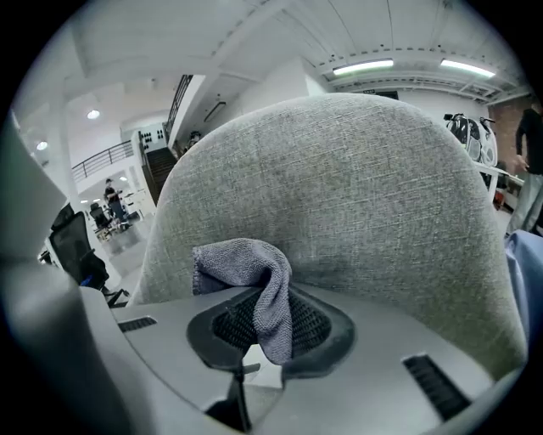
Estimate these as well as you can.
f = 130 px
the surface at x=209, y=124 depth: 3.9 m
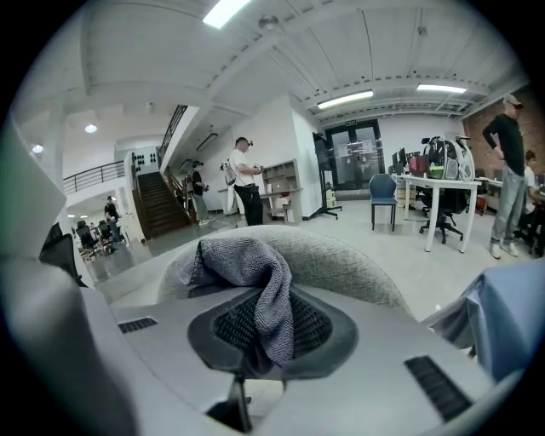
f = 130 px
the surface at x=355, y=147 depth: 3.7 m
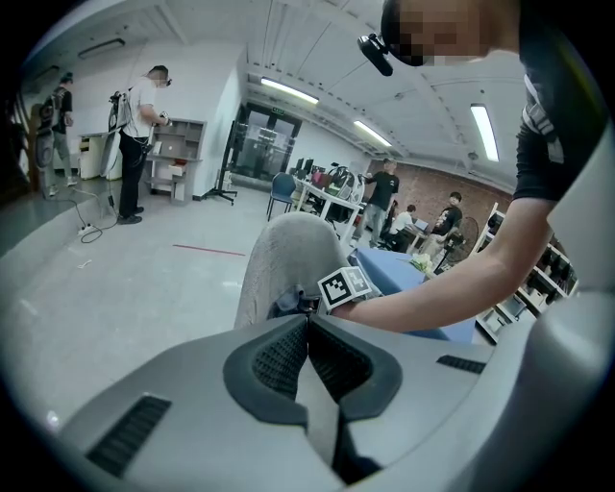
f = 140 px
the surface at x=277, y=186 depth: 2.5 m
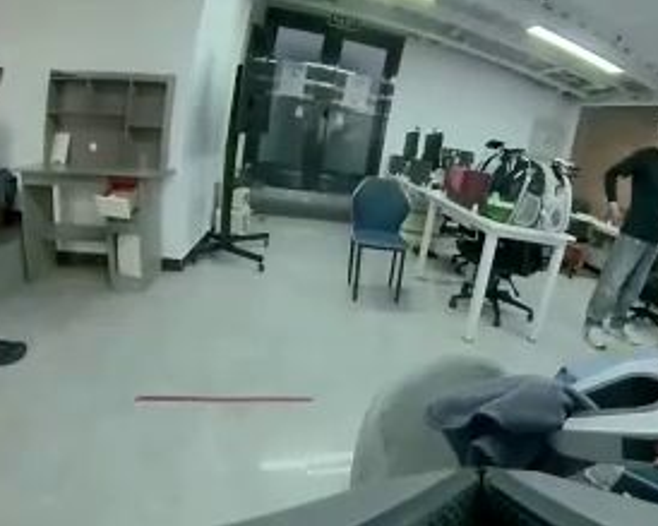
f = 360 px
the surface at x=198, y=42 depth: 2.4 m
